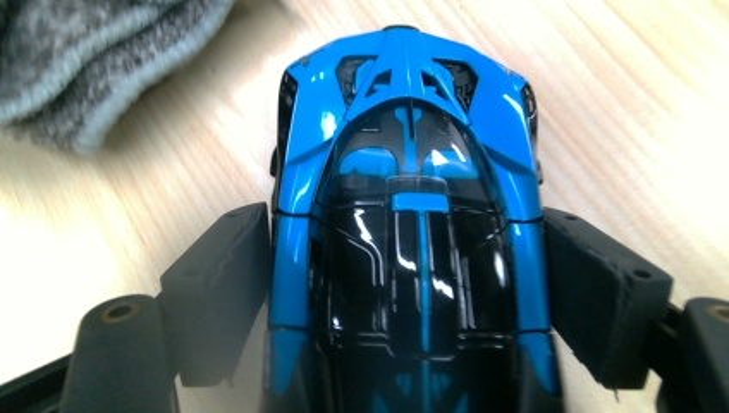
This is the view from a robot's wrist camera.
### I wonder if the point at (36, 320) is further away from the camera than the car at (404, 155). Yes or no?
yes

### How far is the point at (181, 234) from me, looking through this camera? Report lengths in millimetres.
108mm

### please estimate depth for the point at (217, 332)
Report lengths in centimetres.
6.5cm

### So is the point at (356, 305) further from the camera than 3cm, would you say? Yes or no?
yes

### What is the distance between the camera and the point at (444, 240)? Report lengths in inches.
3.0in

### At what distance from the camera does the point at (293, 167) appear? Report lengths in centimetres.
8.0cm

